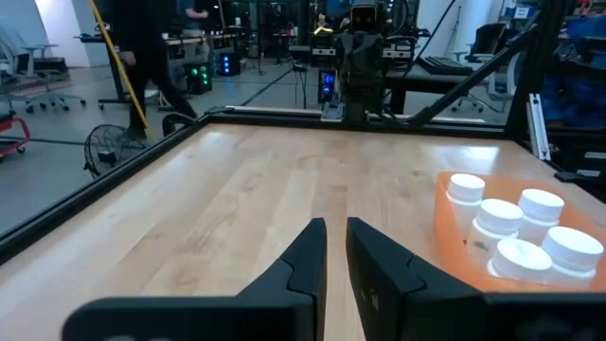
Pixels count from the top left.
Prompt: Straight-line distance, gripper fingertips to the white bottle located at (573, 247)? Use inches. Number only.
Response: 9.4

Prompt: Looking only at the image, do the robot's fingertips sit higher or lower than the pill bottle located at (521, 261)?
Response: higher

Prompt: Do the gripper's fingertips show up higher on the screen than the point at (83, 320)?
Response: yes

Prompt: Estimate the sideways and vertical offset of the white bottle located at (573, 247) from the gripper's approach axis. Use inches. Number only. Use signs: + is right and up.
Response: 7.8, -3.1

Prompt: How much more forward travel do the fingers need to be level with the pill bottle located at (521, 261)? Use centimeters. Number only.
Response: 9.2

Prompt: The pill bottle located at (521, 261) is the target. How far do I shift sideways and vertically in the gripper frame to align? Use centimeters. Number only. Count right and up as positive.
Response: 14.8, -8.2

